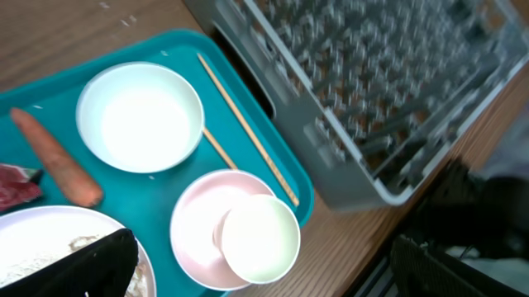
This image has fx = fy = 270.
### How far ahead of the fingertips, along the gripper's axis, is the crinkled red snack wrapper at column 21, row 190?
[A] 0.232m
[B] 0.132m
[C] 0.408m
[B]

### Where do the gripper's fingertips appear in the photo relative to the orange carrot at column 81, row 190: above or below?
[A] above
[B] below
[B]

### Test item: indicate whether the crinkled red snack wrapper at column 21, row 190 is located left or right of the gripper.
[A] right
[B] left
[B]

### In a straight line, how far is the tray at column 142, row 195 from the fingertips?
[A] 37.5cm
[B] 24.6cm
[B]

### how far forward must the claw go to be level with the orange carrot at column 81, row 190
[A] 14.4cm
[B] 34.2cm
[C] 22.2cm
[A]

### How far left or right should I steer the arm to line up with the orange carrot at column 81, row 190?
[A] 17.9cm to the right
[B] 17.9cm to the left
[B]

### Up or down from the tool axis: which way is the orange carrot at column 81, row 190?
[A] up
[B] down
[B]

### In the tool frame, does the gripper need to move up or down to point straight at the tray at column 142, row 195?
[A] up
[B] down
[B]

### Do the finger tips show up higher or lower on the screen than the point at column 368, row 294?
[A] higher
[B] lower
[A]

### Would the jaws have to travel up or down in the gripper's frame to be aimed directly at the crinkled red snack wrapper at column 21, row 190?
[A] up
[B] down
[B]

